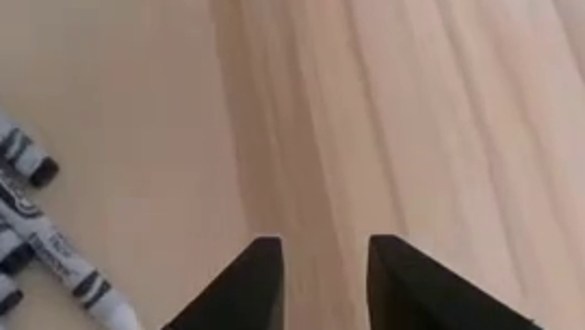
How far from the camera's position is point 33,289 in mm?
175

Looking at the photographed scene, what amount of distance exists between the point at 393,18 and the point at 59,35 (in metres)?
0.115

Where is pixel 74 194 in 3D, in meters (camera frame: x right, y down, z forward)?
(-0.059, 0.008, 0.188)

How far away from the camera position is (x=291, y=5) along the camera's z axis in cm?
23.7

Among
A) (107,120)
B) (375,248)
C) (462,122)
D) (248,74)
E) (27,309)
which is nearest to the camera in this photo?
(375,248)

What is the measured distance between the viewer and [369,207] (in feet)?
0.715

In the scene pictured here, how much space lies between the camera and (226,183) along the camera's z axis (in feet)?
0.671

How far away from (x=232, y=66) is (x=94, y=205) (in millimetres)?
63

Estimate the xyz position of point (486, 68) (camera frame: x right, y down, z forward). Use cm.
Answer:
(7.0, -3.5, 25.6)

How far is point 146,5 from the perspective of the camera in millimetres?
218

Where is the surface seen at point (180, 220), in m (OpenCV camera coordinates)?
(-0.031, 0.015, 0.196)

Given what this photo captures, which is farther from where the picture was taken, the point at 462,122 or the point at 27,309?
the point at 462,122

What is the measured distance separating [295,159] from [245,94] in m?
0.026

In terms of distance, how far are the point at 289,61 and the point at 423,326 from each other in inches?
6.10

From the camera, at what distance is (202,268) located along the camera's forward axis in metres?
0.193

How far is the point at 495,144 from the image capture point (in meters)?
0.245

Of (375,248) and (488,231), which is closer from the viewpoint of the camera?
(375,248)

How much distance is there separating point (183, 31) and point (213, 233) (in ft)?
0.215

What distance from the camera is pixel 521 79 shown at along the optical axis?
26.1 cm

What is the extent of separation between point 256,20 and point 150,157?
61 millimetres

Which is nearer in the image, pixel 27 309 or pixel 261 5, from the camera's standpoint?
pixel 27 309

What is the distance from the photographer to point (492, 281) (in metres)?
0.224

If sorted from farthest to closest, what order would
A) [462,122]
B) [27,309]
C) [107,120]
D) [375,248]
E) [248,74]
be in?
[462,122] → [248,74] → [107,120] → [27,309] → [375,248]
